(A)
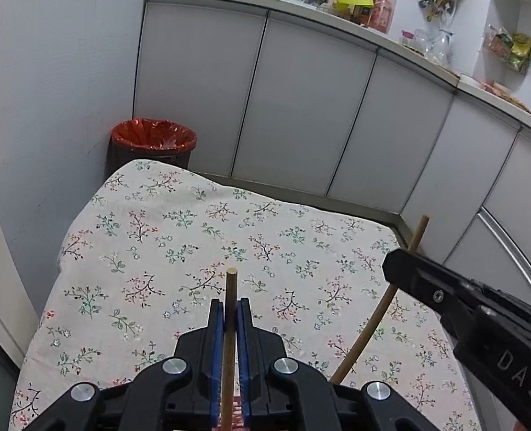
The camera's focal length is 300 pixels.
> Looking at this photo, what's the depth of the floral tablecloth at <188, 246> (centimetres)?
43.3 centimetres.
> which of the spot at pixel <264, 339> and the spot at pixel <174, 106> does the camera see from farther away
The spot at pixel <174, 106>.
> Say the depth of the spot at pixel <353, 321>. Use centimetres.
40.3 centimetres.
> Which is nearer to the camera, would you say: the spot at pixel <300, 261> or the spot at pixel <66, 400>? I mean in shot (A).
The spot at pixel <66, 400>.
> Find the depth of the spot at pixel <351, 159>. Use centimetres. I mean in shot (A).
112.2 centimetres.
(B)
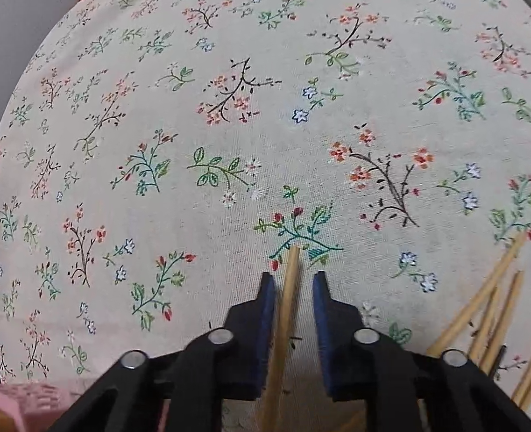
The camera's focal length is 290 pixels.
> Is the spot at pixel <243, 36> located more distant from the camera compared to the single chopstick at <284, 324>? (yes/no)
Yes.
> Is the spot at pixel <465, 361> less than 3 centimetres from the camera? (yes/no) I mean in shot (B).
No.
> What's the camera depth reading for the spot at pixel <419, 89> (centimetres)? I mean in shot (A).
96.0 centimetres.
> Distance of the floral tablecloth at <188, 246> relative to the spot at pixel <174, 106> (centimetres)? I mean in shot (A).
69.3 centimetres.
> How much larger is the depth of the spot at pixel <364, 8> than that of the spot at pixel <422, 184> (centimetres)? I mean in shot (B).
4.0 centimetres.
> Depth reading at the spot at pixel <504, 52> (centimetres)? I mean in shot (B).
12.8 centimetres.
